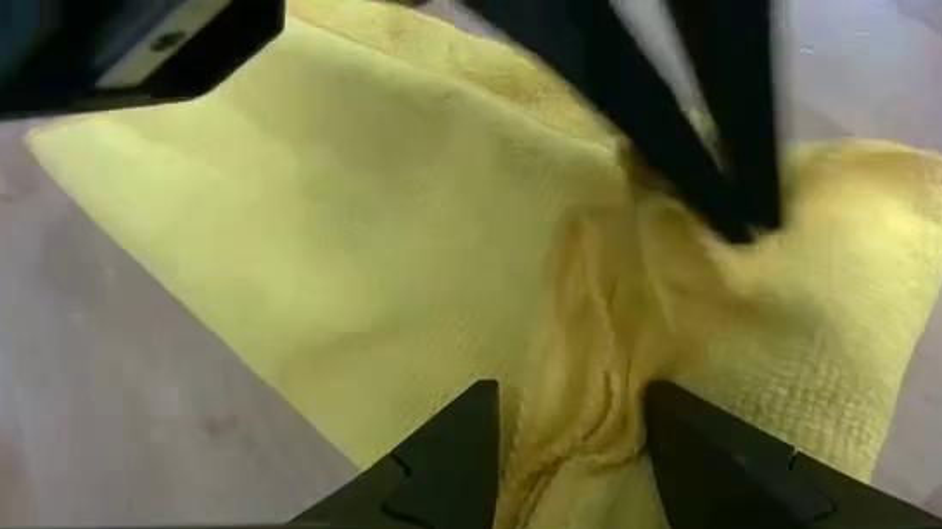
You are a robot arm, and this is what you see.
Estimate how far from the lens the yellow towel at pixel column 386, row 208 is. (Unit: meters) Roughly is fine. Just the number. 0.15
The yellow towel on the left side of the tool? Yes
Quick one: in the hand's frame, is the yellow towel up or down from the tool line, and how far (meters)? Roughly is fine. Just the number. Use signs: + is down. -0.03
